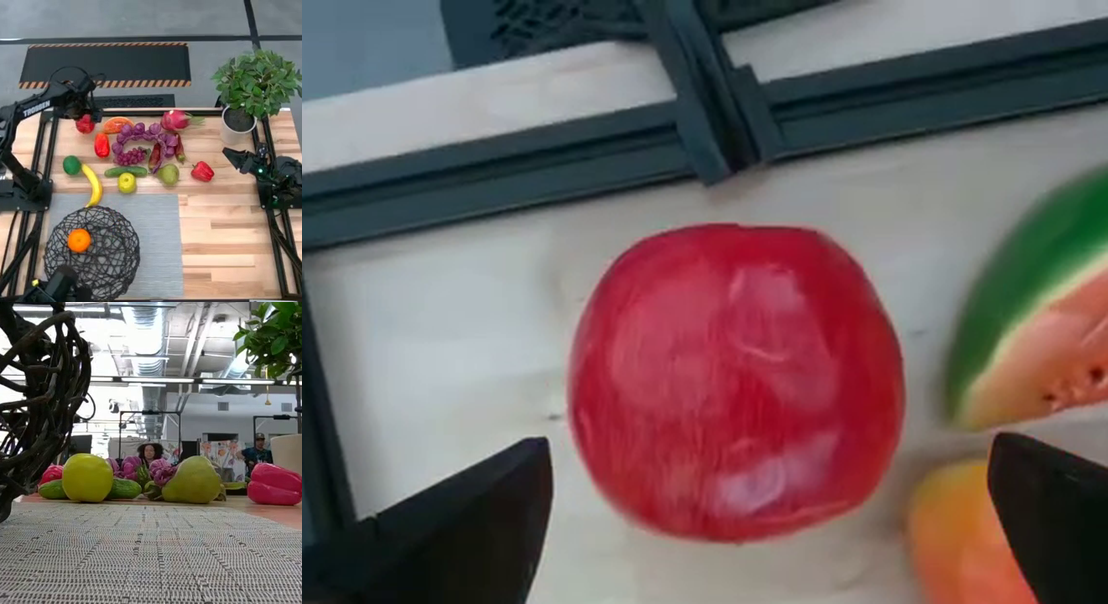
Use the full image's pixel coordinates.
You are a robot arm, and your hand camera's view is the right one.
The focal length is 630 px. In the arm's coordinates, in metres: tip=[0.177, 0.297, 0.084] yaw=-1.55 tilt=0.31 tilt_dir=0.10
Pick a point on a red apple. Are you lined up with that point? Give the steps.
Red apple: at (738, 379)
Going straight down, the gripper lands at: (765, 444)
Offset right in the picture ≈ -0.006 m
Offset up in the picture ≈ 0.013 m
Picture right, in the arm's axes = (cos(yaw), sin(yaw)) = (cos(-1.55), sin(-1.55)) = (0.021, -1.000)
Picture up, in the arm's axes = (-sin(yaw), cos(yaw)) = (1.000, 0.021)
Move = offset right · picture right + offset up · picture up = -0.006 · (0.021, -1.000) + 0.013 · (1.000, 0.021) = (0.013, 0.006) m
Goal = tip + move = (0.177, 0.297) + (0.013, 0.006) = (0.190, 0.303) m
Length of the move = √(0.013² + 0.006²) = 0.014 m
Lined up (within 0.02 m)? 0.014 < 0.02, so yes
